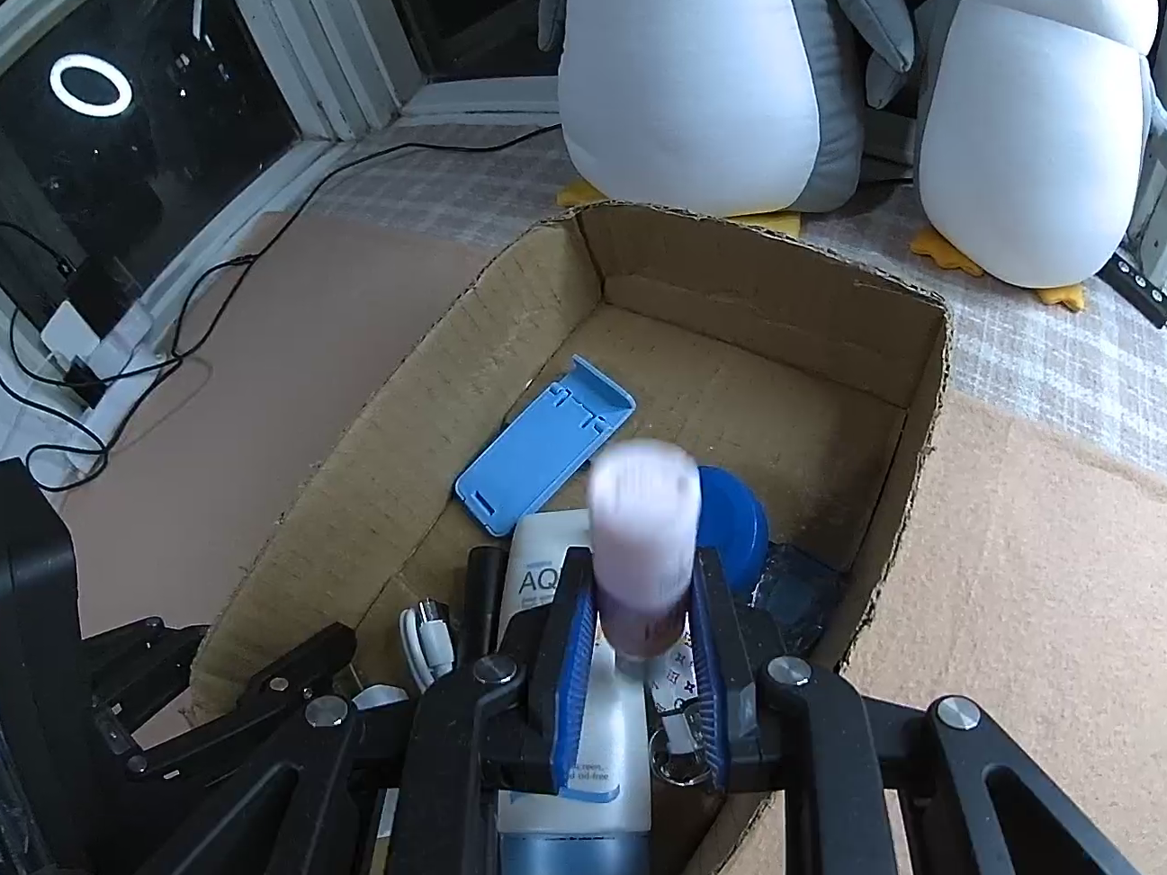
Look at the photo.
[INFO] the blue stand longest dimension (cm): 7.9
[INFO] viewer distance to the open cardboard box (cm): 14.4
[INFO] direct distance the small pink-capped bottle seen at [643, 552]–the open cardboard box seen at [927, 426] (cm): 9.3
